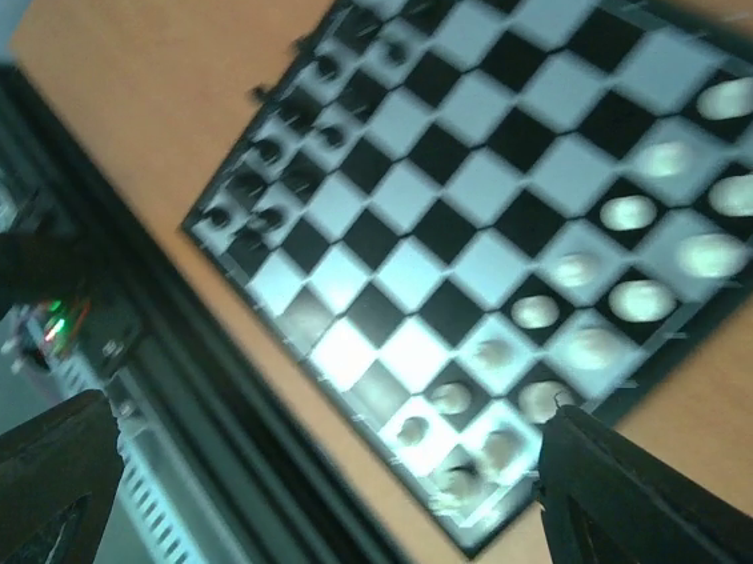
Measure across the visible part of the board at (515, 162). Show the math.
Real size ~ 27.6 cm
Edges: (301, 364), (677, 11)
Size in the image = sqrt((677 - 301)**2 + (364 - 11)**2) = 516 px
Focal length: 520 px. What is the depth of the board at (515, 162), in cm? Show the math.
Depth = focal length * real size / size in the image = 520 * 27.6 / 516 = 27.8 cm
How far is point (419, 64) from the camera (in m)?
0.309
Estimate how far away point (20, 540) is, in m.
0.061
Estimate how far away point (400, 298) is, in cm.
30.1
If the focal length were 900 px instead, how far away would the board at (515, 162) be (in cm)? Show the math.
Depth = focal length * real size / size in the image = 900 * 27.6 / 516 = 48.1 cm
